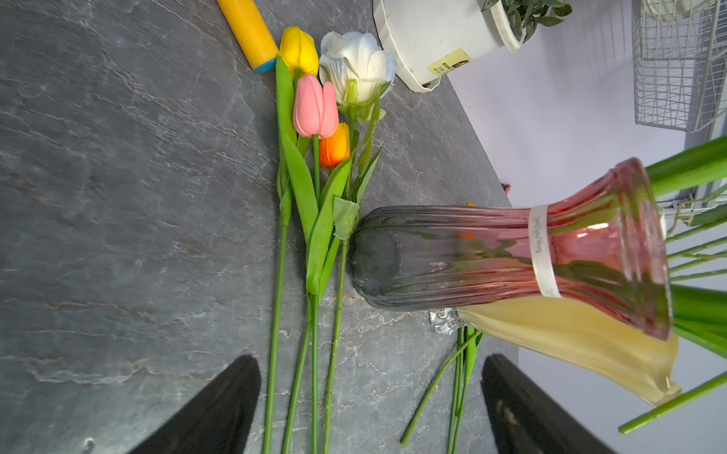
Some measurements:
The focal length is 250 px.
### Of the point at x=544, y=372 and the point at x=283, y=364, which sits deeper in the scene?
point at x=544, y=372

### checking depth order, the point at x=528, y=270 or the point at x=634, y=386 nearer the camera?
point at x=528, y=270

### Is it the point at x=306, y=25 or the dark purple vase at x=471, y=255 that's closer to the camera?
dark purple vase at x=471, y=255

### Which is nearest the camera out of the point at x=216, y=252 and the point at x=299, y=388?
point at x=216, y=252

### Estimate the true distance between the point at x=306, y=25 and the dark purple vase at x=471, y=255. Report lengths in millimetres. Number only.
260

